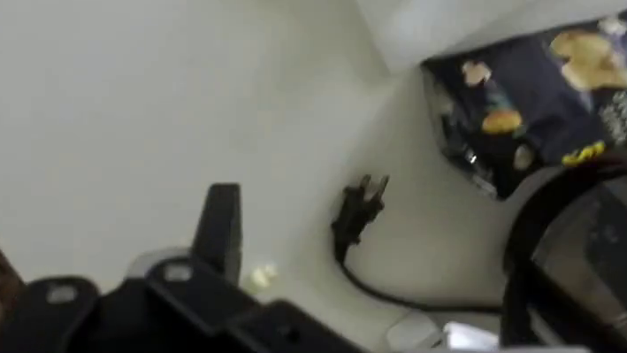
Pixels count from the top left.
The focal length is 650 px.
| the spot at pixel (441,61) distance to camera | 0.449 m |
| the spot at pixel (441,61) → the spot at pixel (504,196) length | 0.102 m |
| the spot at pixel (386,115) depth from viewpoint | 0.467 m |
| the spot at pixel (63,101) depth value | 0.407 m |
